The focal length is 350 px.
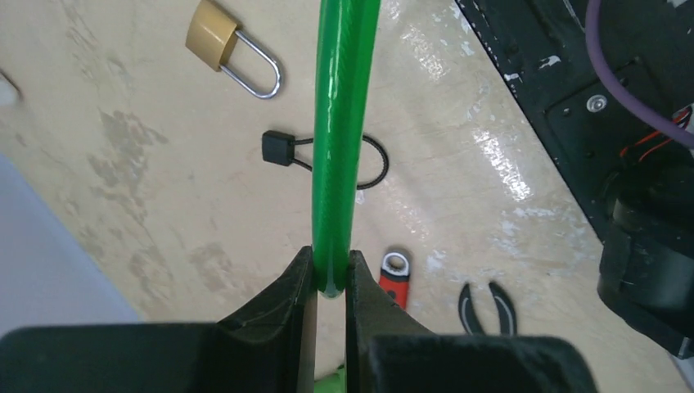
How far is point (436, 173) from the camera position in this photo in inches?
13.63

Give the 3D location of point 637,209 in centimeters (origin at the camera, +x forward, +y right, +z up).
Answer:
(19.0, 15.6, -0.5)

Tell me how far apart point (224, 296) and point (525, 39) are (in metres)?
0.498

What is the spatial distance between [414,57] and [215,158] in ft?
0.877

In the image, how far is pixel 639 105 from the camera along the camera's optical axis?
0.263 meters

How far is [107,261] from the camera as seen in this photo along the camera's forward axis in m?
0.607

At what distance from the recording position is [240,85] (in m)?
0.386

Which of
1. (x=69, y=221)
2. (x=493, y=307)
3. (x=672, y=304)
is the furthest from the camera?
(x=69, y=221)

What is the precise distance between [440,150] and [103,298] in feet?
2.187

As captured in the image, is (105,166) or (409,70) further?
(105,166)

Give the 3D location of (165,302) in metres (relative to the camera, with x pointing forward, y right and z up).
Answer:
(0.591, -0.317, -0.174)

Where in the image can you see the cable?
(386,164)

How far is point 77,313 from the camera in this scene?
60.5cm

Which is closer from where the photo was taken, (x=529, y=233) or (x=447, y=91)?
(x=447, y=91)

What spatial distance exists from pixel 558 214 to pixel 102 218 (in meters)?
0.642

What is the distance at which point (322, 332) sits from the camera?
0.486 meters

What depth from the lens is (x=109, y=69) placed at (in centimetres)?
44.2

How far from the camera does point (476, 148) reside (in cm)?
32.4
